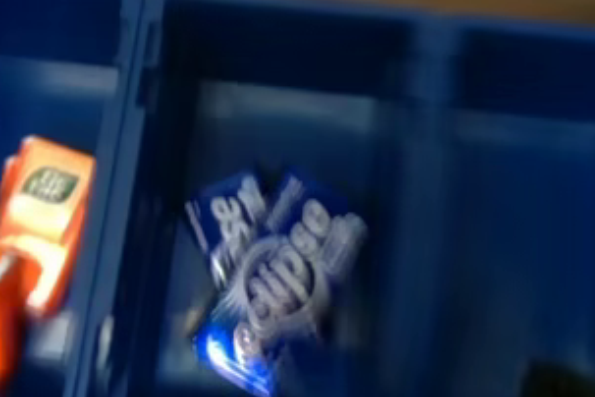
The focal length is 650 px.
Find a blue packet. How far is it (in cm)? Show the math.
Position in the image: (295, 266)
Edges: (232, 381), (335, 193)
Span in the image = √((335 − 232)² + (381 − 193)²) = 214 px
True span ≈ 8.3 cm
Distance = focal length × true span ÷ span in the image = 650 × 8.3 ÷ 214 = 25.2 cm
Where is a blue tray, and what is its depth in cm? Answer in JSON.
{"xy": [525, 144], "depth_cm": 28.1}
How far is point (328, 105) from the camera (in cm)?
28.7
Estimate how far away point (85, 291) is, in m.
0.201
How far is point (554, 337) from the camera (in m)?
0.266
